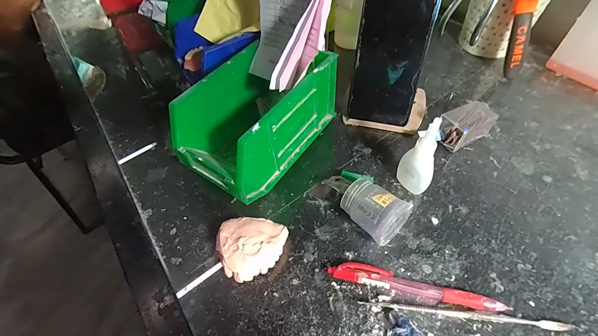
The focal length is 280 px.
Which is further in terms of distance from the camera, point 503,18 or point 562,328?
point 503,18

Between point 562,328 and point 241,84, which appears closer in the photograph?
point 562,328

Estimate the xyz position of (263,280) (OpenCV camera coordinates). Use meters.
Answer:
(-0.031, 0.100, 0.248)

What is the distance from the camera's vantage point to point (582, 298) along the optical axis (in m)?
0.221

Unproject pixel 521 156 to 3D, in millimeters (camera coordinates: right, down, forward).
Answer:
(244, -13, 307)

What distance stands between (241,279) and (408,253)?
0.491 ft

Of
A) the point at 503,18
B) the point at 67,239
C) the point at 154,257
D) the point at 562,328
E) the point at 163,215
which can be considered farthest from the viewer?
the point at 67,239

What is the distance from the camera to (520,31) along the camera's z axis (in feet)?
1.101

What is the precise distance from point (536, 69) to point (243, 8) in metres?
0.411

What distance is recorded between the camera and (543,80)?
0.375 metres

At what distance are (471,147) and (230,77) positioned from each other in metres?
0.283

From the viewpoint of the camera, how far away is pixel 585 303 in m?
0.219

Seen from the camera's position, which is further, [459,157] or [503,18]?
[503,18]

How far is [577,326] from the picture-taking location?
210mm

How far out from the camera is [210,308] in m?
0.238

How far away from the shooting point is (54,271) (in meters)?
1.197

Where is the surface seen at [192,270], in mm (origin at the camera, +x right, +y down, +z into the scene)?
(-99, 95, 260)

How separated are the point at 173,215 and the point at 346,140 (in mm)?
214

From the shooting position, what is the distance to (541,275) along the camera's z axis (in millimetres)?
234

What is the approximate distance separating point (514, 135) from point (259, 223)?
1.007ft

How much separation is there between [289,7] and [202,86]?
0.381ft

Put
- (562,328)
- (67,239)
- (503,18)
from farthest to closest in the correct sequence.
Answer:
(67,239) > (503,18) > (562,328)

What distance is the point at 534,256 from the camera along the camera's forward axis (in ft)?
0.796
